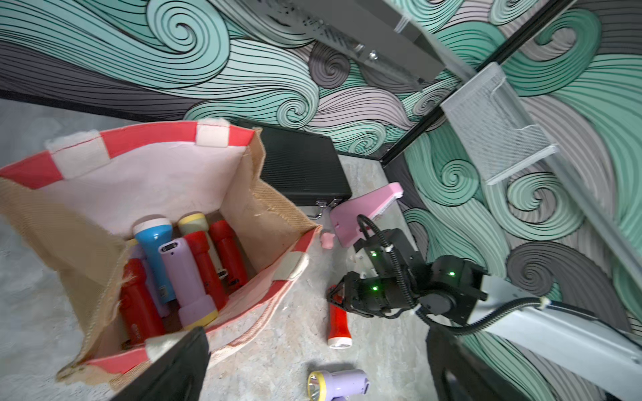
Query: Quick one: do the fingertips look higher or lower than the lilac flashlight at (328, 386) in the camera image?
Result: higher
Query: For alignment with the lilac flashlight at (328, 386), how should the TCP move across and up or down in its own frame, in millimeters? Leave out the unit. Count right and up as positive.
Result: (21, -363)
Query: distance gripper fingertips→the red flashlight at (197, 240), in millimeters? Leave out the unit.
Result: 329
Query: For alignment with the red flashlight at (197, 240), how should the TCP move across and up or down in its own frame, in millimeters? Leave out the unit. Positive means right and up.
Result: (-192, -123)
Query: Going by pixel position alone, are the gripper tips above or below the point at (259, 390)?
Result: above
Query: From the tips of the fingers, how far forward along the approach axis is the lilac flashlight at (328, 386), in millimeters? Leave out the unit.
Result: 158
